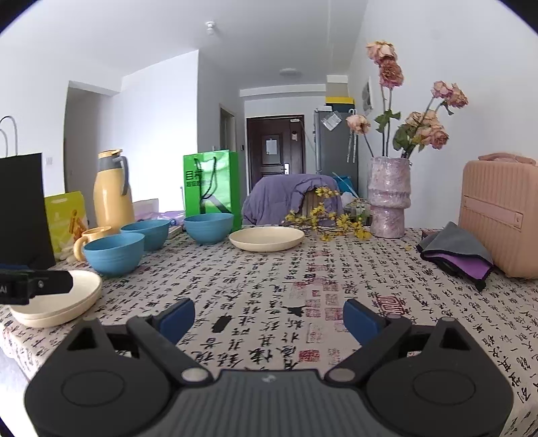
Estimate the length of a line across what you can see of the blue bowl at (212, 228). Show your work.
Physical span ≈ 13.0 cm
Edge pixels: (185, 229), (231, 228)
Apparent span = sqrt((231 - 185)^2 + (229 - 228)^2) = 46 px
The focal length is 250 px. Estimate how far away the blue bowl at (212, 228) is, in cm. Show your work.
Distance from the camera = focal length * physical span / apparent span = 250 * 13.0 / 46 = 70.7 cm
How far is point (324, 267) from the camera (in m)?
0.49
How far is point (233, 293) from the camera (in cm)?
39.9
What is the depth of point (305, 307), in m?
0.35
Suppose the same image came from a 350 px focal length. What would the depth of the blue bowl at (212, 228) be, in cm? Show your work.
Distance from the camera = focal length * physical span / apparent span = 350 * 13.0 / 46 = 98.9 cm
